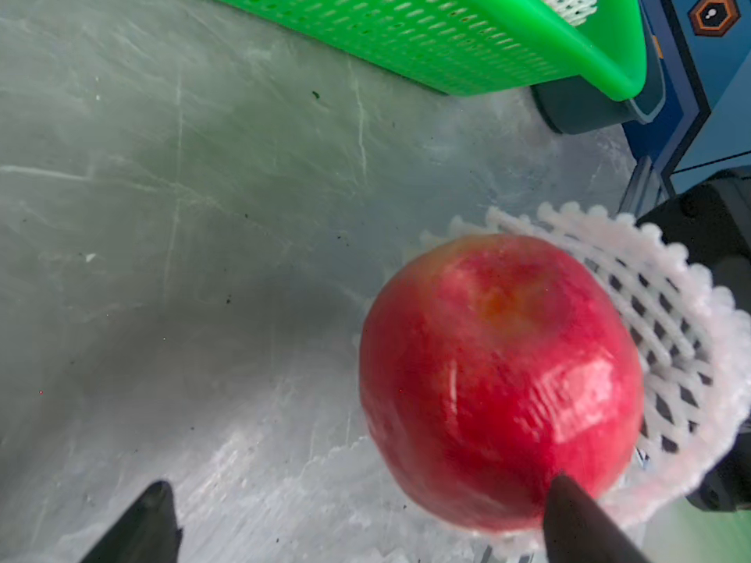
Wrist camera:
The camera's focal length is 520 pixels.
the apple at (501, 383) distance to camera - 0.096 m
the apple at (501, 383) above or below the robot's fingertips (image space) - above
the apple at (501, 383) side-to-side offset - 0.025 m right
